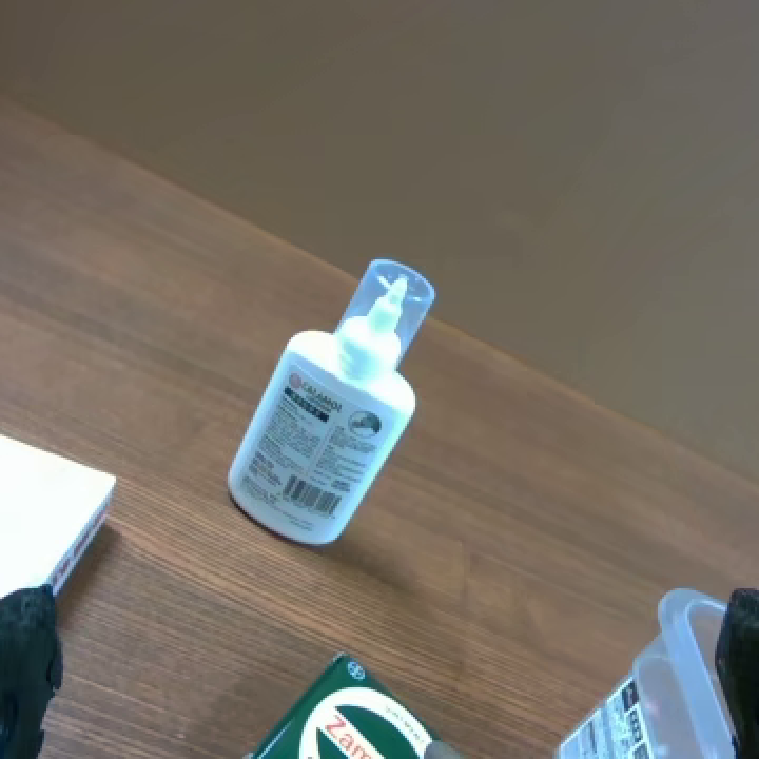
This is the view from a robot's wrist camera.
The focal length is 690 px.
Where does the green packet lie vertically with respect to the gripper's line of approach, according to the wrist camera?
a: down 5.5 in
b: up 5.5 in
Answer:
a
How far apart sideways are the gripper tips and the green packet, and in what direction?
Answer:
left 0.6 in
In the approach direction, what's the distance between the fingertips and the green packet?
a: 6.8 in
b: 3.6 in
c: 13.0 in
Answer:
b
